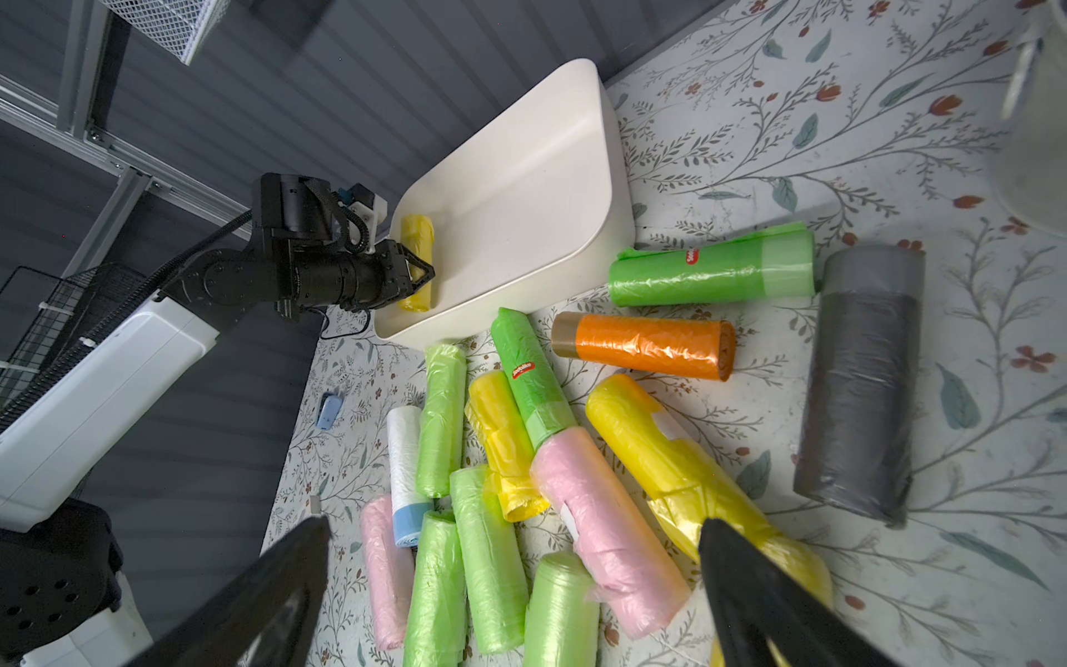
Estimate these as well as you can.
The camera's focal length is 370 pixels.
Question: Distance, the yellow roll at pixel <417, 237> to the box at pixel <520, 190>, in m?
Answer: 0.16 m.

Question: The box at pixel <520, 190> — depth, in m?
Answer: 0.53 m.

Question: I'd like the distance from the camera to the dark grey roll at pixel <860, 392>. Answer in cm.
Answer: 21 cm.

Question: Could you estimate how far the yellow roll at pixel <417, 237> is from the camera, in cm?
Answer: 54 cm.

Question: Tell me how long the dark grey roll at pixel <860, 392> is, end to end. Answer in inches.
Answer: 6 in.

